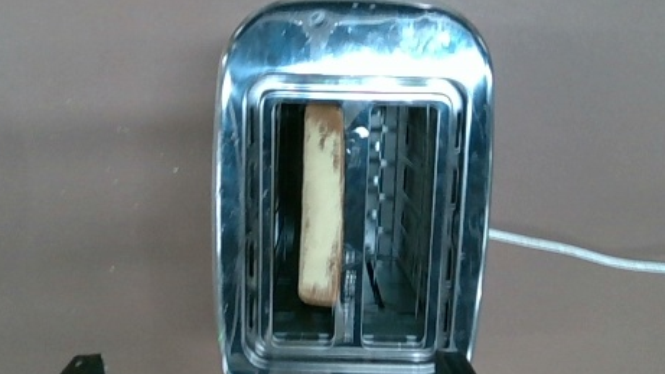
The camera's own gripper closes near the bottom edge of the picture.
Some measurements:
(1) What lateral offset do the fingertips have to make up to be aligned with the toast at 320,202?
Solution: Right: 1.9 cm
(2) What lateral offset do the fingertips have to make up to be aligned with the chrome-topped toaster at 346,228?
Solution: Right: 3.4 cm
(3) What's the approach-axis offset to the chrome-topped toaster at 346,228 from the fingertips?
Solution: About 15.1 cm
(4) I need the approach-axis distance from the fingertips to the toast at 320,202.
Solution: About 14.3 cm
